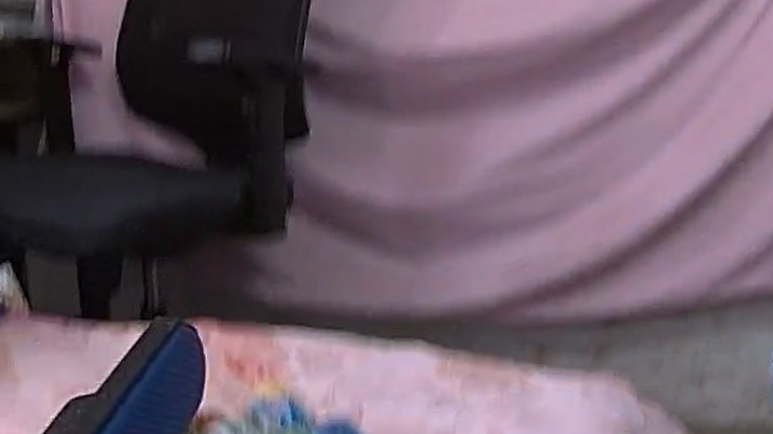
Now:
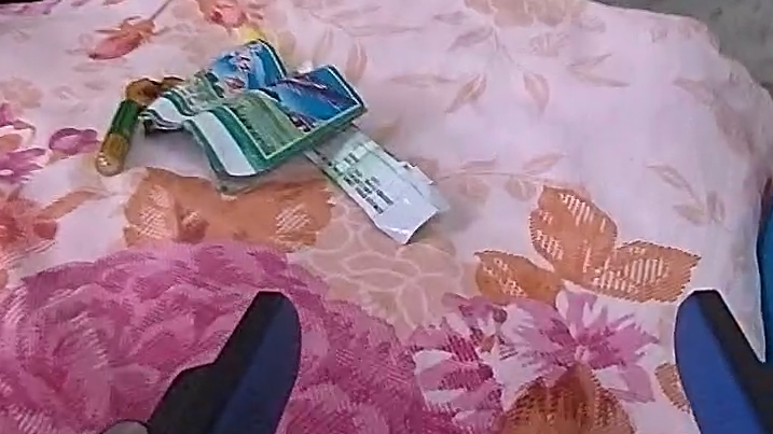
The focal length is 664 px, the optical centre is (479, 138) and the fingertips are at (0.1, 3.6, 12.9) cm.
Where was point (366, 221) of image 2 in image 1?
out of view
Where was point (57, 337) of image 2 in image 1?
out of view
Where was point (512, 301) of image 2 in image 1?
out of view
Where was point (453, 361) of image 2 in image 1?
out of view
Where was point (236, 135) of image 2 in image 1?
out of view
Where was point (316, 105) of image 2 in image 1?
out of view
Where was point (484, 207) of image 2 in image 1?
out of view
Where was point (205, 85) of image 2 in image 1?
[249, 422]
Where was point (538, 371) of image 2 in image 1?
out of view
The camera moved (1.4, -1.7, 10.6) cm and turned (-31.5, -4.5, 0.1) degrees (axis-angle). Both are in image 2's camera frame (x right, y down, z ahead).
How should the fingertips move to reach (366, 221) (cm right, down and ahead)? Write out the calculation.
Match in image 1: out of view, so can't triangulate
Estimated depth: about 20.8 cm
Right of the camera = (x - centre x) * depth / focal length = (366 - 479) * 20.8 / 664 = -3.5 cm
Down from the camera = (y - centre y) * depth / focal length = (221 - 138) * 20.8 / 664 = 2.6 cm
Offset = (right, down, depth) - fingertips = (-3.5, 2.6, 20.8) - (0.1, 3.6, 12.9) = (-3.6, -1.0, 7.9) cm
Is that point where the fingertips would close? no
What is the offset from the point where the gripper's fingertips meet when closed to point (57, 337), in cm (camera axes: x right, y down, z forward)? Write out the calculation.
Match in image 1: out of view, so can't triangulate
Estimated depth: about 14.4 cm
Right of the camera: about -11.2 cm
Down from the camera: about 5.3 cm
Offset = (right, down, depth) - fingertips = (-11.2, 5.3, 14.4) - (0.1, 3.6, 12.9) = (-11.3, 1.7, 1.5) cm
Is that point where the fingertips would close? no
